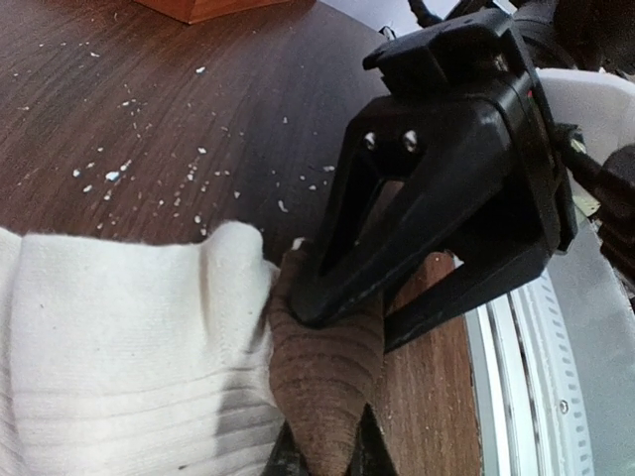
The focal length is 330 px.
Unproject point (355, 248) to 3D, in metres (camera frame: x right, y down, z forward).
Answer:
(0.008, 0.000, 0.091)

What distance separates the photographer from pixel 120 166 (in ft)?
0.382

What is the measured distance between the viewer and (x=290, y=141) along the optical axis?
0.178m

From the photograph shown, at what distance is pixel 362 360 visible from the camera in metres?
0.087

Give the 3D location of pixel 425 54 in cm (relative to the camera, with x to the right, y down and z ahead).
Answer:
(3.0, -5.8, 8.6)

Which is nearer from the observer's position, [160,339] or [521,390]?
[160,339]

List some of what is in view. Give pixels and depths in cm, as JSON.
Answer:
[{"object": "cream fabric", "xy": [119, 347], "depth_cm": 8.2}]

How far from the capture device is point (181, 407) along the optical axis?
82 mm

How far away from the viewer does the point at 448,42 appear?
78 mm

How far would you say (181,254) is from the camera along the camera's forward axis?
0.103m

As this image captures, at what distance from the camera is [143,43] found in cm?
16.5

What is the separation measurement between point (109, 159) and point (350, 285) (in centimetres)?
11.0

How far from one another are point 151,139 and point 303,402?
0.415ft

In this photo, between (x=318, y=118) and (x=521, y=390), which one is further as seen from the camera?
(x=318, y=118)

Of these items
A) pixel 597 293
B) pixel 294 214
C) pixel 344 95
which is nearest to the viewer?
pixel 294 214

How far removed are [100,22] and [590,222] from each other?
0.791 meters

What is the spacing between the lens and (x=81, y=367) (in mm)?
75

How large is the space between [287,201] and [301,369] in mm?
88
